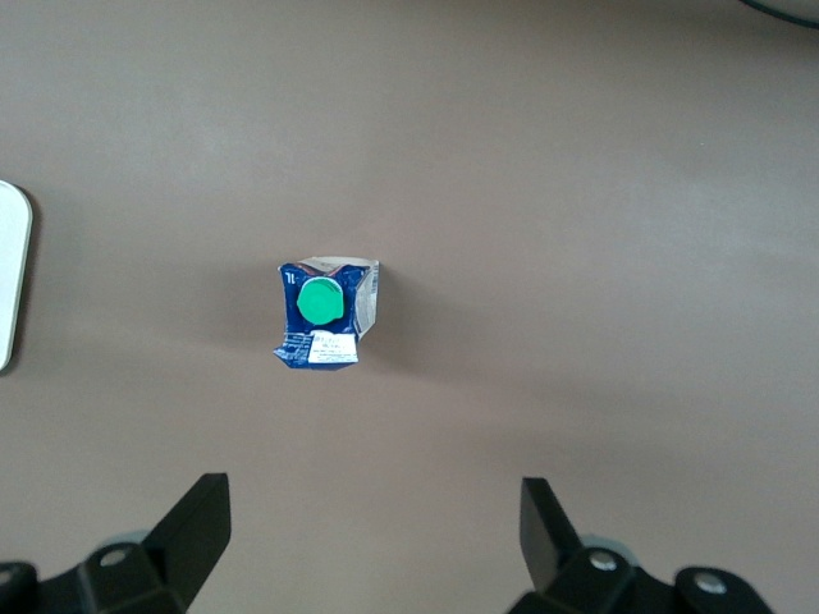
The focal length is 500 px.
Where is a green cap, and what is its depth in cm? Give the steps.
Position in the image: (320, 301)
Endpoints: (320, 276), (320, 324)
Size in pixels = 324 - 276 = 48 px
Physical size: about 3.4 cm
Distance from the camera = focal length * physical size / size in pixels = 500 * 3.4 / 48 = 35.4 cm
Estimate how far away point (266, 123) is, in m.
0.53
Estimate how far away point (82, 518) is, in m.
0.59
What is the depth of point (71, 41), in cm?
51.0
